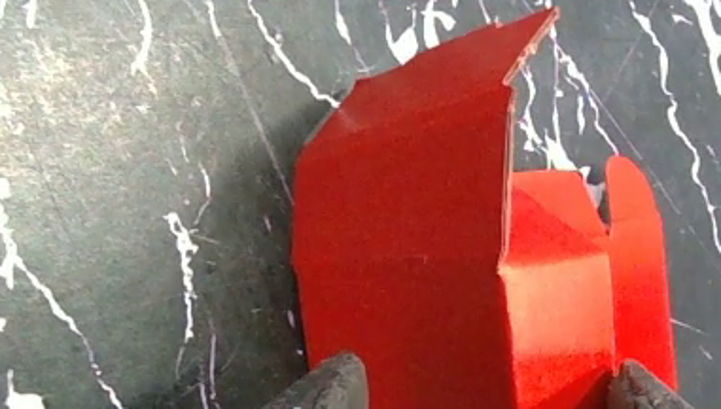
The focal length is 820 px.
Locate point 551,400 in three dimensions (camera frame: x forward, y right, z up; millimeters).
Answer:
(132, 32, -33)

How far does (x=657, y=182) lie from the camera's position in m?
0.278

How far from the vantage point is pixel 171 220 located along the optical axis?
184mm

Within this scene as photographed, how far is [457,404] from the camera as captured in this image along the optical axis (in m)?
0.140

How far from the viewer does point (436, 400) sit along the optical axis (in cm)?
14.4

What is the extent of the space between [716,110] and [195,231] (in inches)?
8.30

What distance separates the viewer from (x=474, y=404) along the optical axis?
13.6 centimetres

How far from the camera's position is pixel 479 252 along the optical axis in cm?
13.5

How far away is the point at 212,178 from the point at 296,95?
3.0 centimetres

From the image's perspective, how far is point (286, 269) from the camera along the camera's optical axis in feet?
0.650

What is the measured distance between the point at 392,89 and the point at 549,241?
0.053m

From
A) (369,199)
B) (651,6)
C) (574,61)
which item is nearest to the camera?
(369,199)

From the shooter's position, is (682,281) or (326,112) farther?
(682,281)

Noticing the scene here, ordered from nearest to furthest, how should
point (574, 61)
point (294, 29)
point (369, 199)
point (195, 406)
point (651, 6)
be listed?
1. point (369, 199)
2. point (195, 406)
3. point (294, 29)
4. point (574, 61)
5. point (651, 6)

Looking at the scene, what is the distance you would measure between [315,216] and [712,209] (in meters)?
0.188

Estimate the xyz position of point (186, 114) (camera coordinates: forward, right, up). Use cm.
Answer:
(18.8, -3.7, 1.9)

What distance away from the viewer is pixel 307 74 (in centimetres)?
20.6

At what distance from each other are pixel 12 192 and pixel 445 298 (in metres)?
0.086

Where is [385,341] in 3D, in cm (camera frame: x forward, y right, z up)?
(15.5, 0.5, -2.6)

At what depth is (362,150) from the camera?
16.4cm

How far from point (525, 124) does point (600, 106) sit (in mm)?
37

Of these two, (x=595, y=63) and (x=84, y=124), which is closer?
(x=84, y=124)
